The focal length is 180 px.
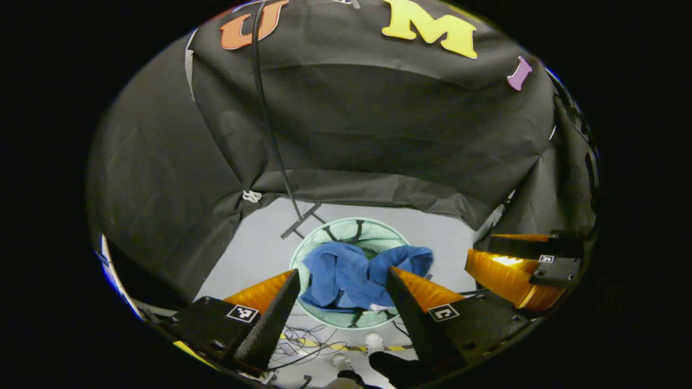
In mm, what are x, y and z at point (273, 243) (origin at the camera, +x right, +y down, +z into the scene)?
(-346, 249, 757)

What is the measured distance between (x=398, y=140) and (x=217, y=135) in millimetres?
772

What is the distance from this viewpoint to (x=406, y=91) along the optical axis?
0.40 m

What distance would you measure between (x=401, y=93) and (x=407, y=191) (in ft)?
1.48

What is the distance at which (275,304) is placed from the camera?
0.08 m

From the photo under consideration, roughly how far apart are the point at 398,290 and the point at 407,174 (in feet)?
2.01

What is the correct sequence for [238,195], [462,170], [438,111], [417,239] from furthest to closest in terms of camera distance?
1. [238,195]
2. [417,239]
3. [462,170]
4. [438,111]

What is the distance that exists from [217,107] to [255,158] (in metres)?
0.35

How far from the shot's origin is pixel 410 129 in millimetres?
509

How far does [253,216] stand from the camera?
2.791 ft

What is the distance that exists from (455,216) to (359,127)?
2.106 feet

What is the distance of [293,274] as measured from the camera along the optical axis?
0.431 ft

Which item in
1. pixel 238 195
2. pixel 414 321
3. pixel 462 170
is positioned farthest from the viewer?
pixel 238 195

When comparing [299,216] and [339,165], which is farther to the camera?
[299,216]

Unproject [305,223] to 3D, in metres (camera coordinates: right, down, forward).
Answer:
(-0.192, 0.140, 0.809)

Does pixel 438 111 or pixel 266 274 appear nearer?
pixel 438 111

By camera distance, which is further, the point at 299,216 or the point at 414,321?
the point at 299,216

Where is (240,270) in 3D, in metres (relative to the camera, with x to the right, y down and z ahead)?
(-0.524, 0.412, 0.678)

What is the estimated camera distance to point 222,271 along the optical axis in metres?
0.67

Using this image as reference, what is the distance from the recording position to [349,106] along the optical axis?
47.6 centimetres

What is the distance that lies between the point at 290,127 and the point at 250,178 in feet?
1.25

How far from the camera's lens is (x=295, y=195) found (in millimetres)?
861

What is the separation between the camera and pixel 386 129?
52.4 centimetres
